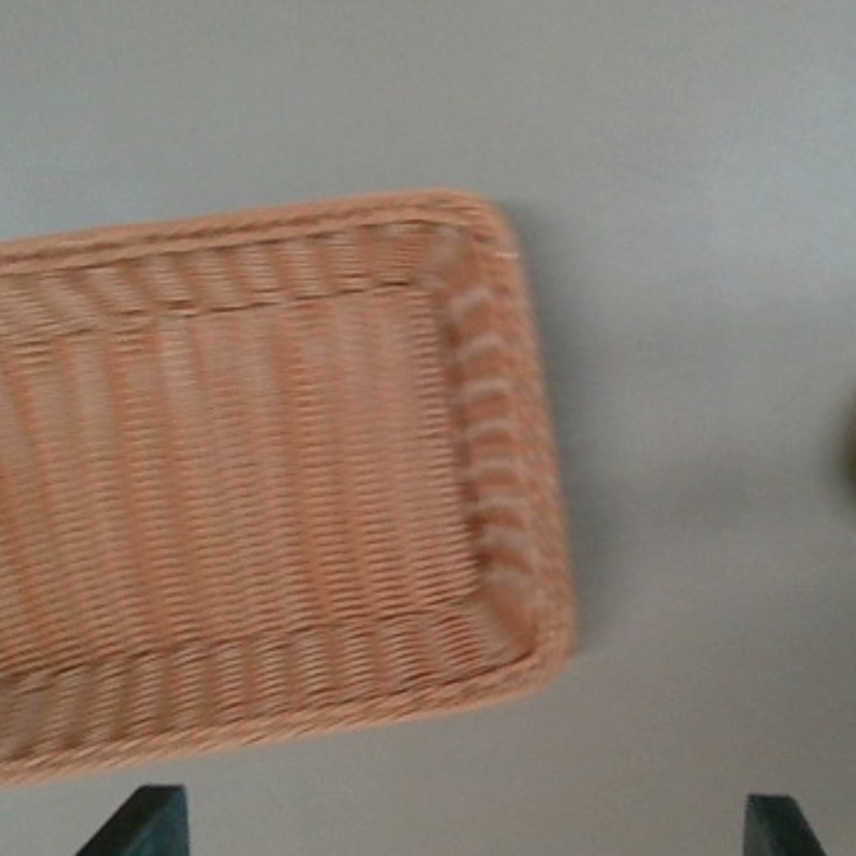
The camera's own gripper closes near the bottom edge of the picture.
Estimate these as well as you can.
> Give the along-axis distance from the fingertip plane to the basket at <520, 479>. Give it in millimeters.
293 millimeters
